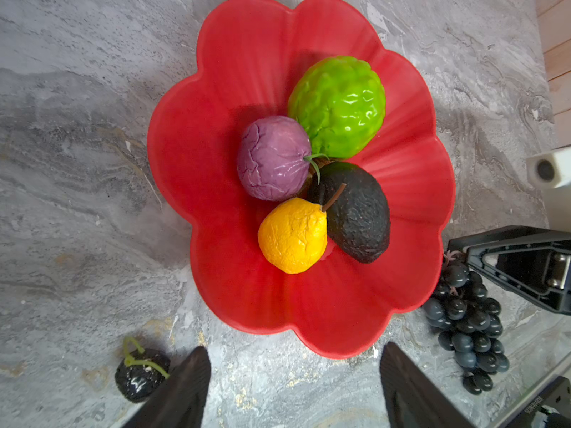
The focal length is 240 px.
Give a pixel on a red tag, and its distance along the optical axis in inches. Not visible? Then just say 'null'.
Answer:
null
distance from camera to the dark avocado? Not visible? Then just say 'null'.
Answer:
Around 7.1 inches.
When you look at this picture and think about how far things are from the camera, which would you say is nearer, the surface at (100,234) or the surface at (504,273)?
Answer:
The surface at (100,234).
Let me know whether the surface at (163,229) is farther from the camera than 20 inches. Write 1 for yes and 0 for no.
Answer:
0
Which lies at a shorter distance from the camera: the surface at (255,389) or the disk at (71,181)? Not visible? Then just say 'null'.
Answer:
null
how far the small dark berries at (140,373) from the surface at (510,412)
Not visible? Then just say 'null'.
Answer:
Around 18.1 inches.
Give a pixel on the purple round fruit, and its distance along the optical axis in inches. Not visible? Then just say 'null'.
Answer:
(274,157), 6.3 inches
